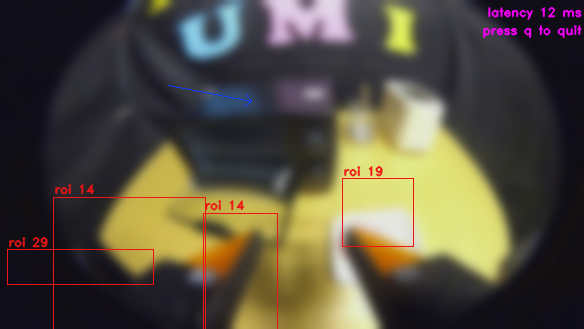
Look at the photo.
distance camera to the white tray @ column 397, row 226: 0.259 m
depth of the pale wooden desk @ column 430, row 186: 0.308 m
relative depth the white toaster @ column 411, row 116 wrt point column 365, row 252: 0.242 m
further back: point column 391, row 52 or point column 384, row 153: point column 391, row 52
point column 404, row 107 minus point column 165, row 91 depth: -0.324 m
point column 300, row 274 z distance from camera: 0.229 m
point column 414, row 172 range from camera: 0.349 m
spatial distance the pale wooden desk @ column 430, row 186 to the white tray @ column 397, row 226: 0.150 m
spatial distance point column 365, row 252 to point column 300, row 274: 0.190 m
